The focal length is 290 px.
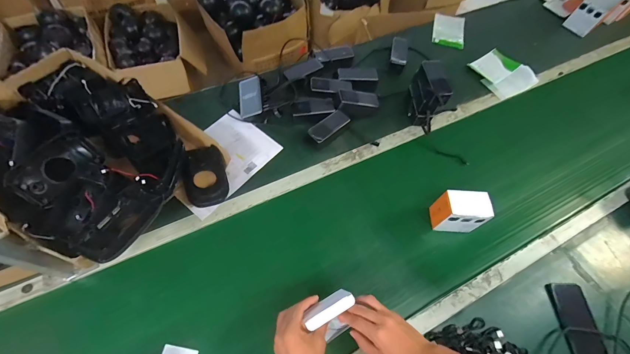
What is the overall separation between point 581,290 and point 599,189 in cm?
31.8

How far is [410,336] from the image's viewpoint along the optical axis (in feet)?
1.540

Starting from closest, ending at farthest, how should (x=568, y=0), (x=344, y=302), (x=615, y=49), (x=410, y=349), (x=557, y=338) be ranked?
(x=410, y=349) → (x=344, y=302) → (x=557, y=338) → (x=615, y=49) → (x=568, y=0)

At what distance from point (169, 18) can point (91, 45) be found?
461 mm

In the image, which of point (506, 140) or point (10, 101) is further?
point (506, 140)

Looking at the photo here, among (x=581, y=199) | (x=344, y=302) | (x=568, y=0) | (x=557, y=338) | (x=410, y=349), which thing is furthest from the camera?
(x=568, y=0)

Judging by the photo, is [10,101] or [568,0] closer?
[10,101]

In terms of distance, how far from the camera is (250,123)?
859 millimetres

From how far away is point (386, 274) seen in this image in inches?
27.25

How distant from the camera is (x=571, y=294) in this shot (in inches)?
26.52

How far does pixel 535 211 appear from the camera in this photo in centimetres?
78.6

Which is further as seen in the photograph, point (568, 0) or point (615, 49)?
point (568, 0)

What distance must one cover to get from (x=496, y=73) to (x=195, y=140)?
108.1cm

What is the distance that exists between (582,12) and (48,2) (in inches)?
99.29

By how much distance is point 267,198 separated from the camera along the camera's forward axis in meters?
0.754

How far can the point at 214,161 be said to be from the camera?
2.393ft

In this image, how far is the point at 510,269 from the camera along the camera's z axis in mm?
705

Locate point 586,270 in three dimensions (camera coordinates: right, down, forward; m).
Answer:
(0.658, 0.225, 0.706)

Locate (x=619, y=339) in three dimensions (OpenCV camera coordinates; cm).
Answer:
(66.1, 35.2, 63.3)

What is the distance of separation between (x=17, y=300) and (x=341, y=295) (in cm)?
67.0

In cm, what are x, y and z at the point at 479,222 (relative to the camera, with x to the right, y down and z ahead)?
(39.1, 10.8, 69.3)

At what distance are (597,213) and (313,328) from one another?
84.8cm

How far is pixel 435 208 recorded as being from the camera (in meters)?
0.744
